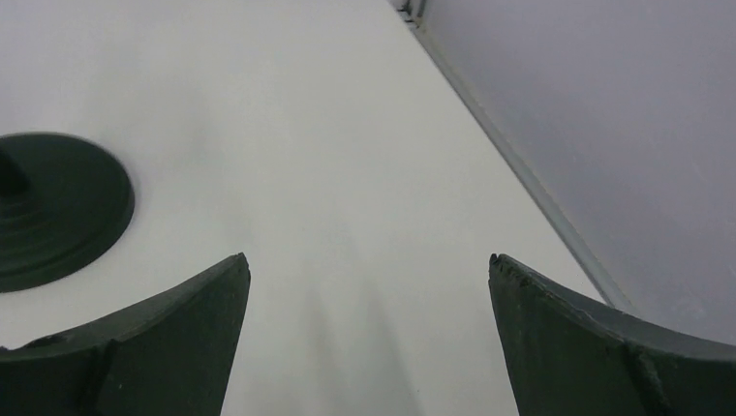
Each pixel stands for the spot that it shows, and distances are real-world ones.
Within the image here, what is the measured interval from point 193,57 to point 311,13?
0.163 metres

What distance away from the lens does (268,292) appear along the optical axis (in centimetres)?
24.5

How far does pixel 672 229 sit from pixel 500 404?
0.199 metres

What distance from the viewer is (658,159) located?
1.021ft

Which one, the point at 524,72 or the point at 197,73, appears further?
the point at 524,72

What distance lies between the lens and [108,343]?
0.072m

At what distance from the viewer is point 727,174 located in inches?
10.69

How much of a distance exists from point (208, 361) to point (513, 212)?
0.888 ft

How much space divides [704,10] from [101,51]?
46.4cm

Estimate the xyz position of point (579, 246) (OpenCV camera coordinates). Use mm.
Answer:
(188, 34, 367)

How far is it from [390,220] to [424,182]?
5.2 cm

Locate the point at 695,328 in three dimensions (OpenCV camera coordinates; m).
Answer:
(0.243, 0.089, 0.303)

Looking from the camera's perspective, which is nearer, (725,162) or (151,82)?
(725,162)

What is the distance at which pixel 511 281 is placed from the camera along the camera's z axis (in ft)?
0.405

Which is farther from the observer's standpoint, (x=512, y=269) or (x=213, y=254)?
(x=213, y=254)

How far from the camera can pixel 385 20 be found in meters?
0.507

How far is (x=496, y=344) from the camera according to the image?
0.249m

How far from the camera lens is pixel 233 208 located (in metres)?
0.281

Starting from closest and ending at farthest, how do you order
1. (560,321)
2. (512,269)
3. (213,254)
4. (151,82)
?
(560,321), (512,269), (213,254), (151,82)

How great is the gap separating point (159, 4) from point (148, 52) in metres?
0.095

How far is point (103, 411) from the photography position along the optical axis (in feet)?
0.225

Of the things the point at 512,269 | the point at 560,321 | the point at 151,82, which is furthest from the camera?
the point at 151,82

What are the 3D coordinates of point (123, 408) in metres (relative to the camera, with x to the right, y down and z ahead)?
(-0.044, 0.036, 0.074)
